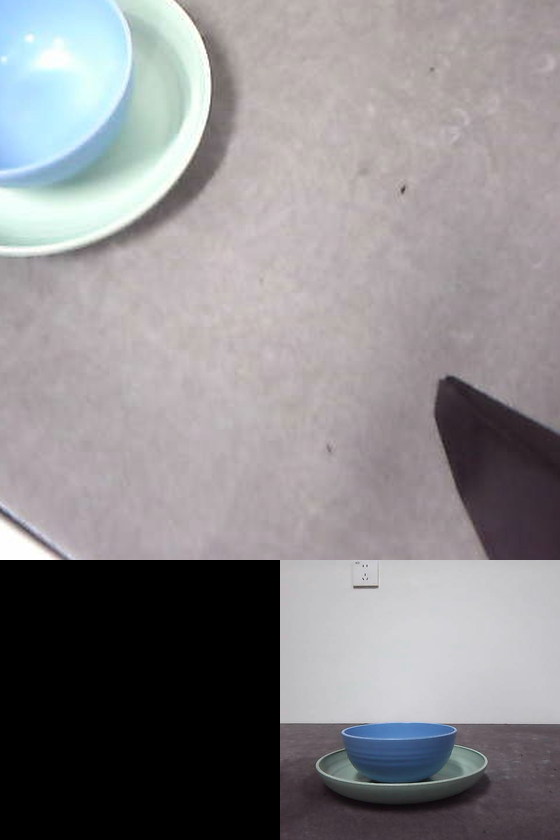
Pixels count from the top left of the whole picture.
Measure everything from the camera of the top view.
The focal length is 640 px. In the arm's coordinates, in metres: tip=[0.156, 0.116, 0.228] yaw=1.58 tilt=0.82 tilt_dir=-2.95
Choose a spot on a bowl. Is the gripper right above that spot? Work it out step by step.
Bowl: at (15, 72)
Going straight down, the gripper lands at: (279, 488)
Offset right in the picture ~ -0.153 m
Offset up in the picture ~ 0.241 m
Picture right, in the arm's axes = (cos(yaw), sin(yaw)) = (cos(1.58), sin(1.58)) = (-0.009, 1.000)
Picture up, in the arm's axes = (-sin(yaw), cos(yaw)) = (-1.000, -0.009)
Move = offset right * picture right + offset up * picture up = -0.153 * (-0.009, 1.000) + 0.241 * (-1.000, -0.009) = (-0.240, -0.155) m
Target = tip + move = (0.156, 0.116) + (-0.240, -0.155) = (-0.084, -0.039) m
Distance to move = sqrt((-0.240)**2 + (-0.155)**2) = 0.286 m
Lined up (within 0.02 m)? 0.286 >= 0.02, so no
